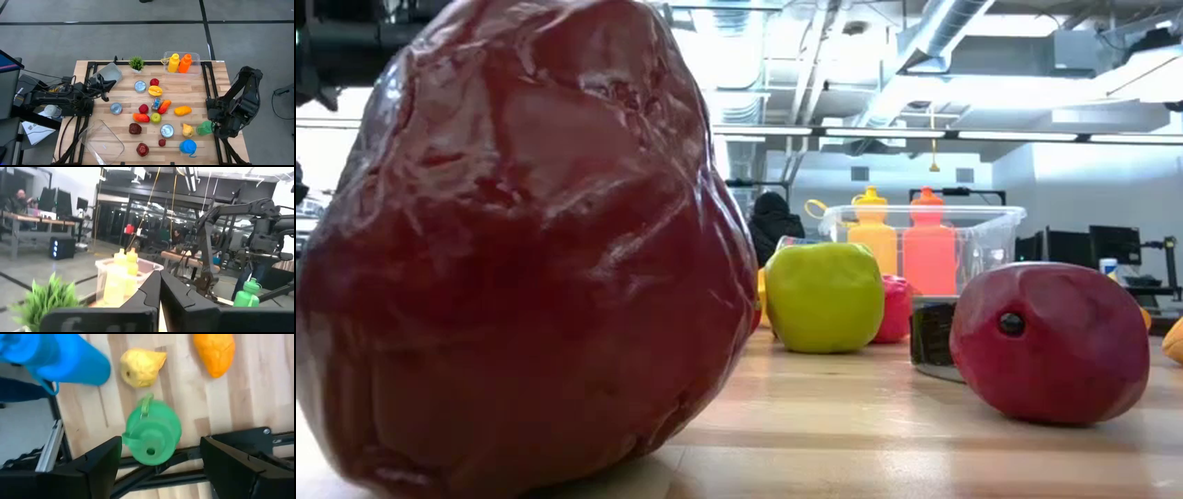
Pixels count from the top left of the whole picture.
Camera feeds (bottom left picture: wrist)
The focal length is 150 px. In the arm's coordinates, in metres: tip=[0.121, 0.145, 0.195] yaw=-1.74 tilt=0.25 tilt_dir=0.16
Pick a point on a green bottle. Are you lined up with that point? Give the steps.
Green bottle: pixel (153, 432)
Going straight down, the gripper lands at: (161, 433)
Gap right in the picture ≈ -0.008 m
Gap up in the picture ≈ 0.000 m
Picture right, in the arm's axes = (cos(yaw), sin(yaw)) = (cos(-1.74), sin(-1.74)) = (-0.168, -0.986)
Picture up, in the arm's axes = (-sin(yaw), cos(yaw)) = (0.986, -0.168)
Move = gap right × picture right + gap up × picture up = -0.008 × (-0.168, -0.986) + 0.000 × (0.986, -0.168) = (0.001, 0.008) m
Goal = tip + move = (0.121, 0.145) + (0.001, 0.008) = (0.122, 0.153) m
Length of the move = √(0.001² + 0.008²) = 0.008 m
Lined up (within 0.02 m)? 0.008 < 0.02, so yes
